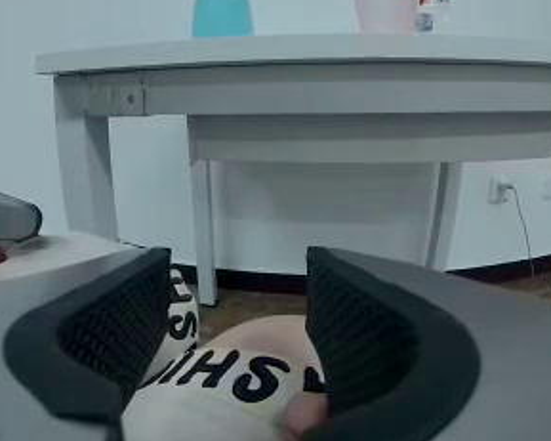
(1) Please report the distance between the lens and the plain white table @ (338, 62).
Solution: Around 0.239m
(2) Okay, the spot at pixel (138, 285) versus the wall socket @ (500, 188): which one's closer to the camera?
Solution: The spot at pixel (138, 285)
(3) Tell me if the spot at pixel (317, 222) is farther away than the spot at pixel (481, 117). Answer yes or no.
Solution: Yes
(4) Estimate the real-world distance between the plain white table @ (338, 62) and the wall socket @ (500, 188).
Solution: Around 0.980m
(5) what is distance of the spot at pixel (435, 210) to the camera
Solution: Around 0.857m
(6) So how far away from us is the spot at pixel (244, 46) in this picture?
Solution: Around 0.218m
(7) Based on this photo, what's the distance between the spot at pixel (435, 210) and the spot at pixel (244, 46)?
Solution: Around 0.830m
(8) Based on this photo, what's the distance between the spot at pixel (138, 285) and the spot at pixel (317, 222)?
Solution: Around 0.913m
